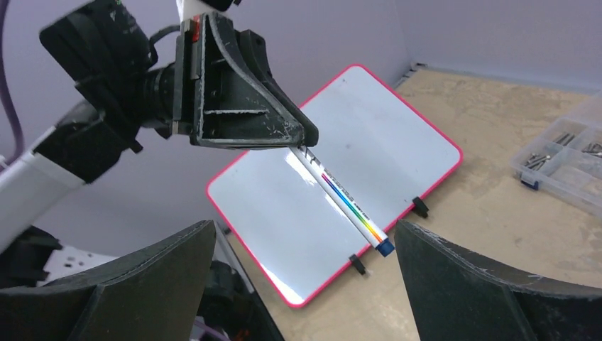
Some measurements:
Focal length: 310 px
Question: For this image, determine the depth of the spot at pixel column 449, row 61.
Answer: 81.8 centimetres

Question: How do the spot at pixel column 194, row 195 and the spot at pixel column 89, row 27 compare, which is closer to the camera?
Answer: the spot at pixel column 89, row 27

Question: Ranking the spot at pixel column 319, row 50 and the spot at pixel column 237, row 141 by distance from the camera, which comes out farther?
Answer: the spot at pixel column 319, row 50

